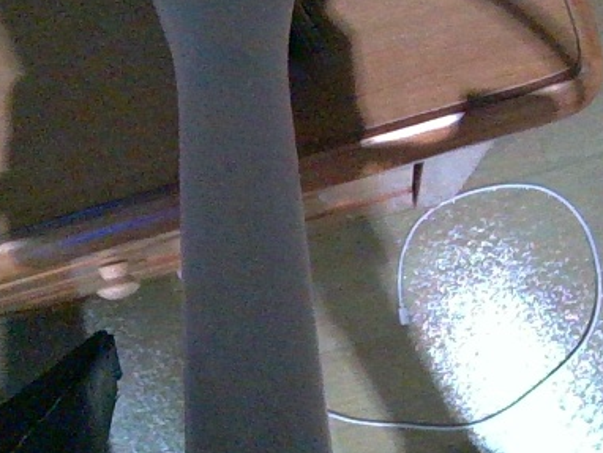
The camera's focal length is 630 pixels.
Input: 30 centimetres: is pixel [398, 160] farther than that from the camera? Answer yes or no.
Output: no
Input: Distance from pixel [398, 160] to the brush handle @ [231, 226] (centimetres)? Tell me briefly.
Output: approx 8.6 centimetres
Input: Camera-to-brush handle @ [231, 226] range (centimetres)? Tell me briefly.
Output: Estimated at 10.8 centimetres.
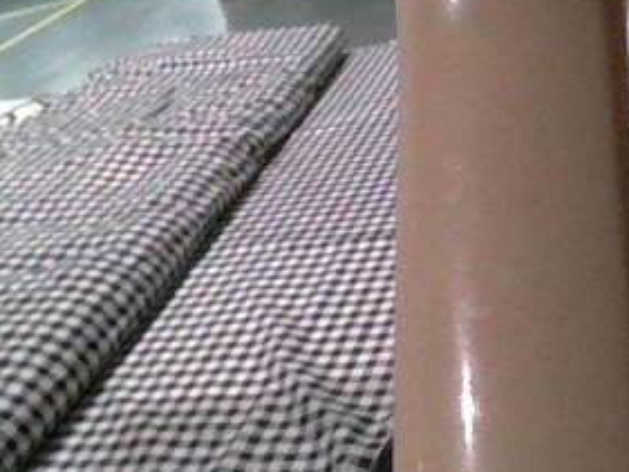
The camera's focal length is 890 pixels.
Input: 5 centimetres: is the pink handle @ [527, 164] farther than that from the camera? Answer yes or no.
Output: yes
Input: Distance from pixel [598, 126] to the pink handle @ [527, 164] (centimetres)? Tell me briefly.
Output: approx 0.8 centimetres
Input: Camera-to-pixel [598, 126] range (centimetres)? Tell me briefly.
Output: Estimated at 8.1 centimetres.
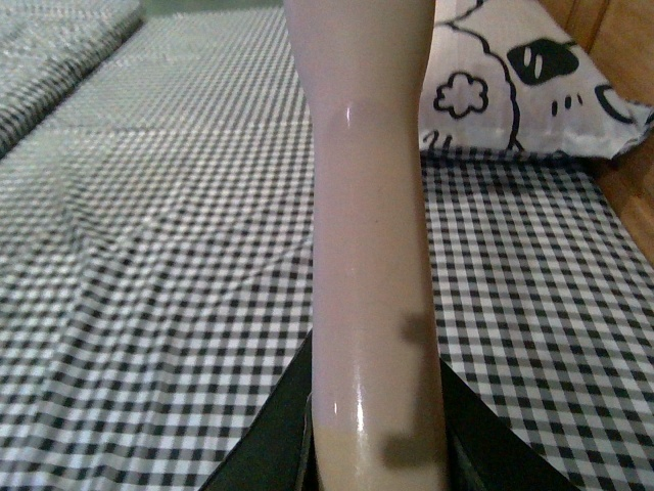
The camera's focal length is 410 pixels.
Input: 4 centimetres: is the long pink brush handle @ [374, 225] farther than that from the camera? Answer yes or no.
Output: yes
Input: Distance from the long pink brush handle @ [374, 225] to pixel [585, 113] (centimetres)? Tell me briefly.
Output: approx 57.5 centimetres
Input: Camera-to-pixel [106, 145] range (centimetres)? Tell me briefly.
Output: Estimated at 76.8 centimetres.
